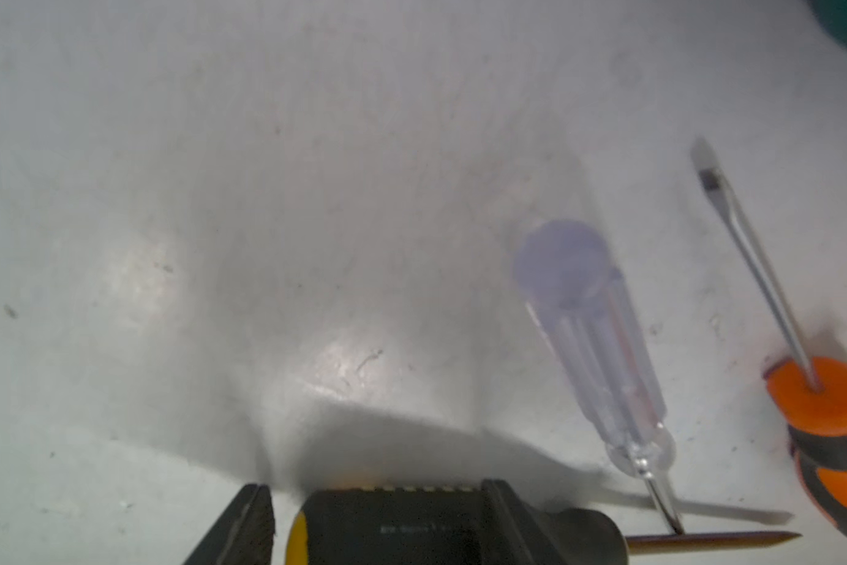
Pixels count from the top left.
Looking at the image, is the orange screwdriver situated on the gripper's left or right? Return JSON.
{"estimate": "right"}

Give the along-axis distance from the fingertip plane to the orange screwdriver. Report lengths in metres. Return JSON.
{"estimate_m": 0.016}

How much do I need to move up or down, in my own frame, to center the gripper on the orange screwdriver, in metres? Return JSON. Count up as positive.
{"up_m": 0.013}

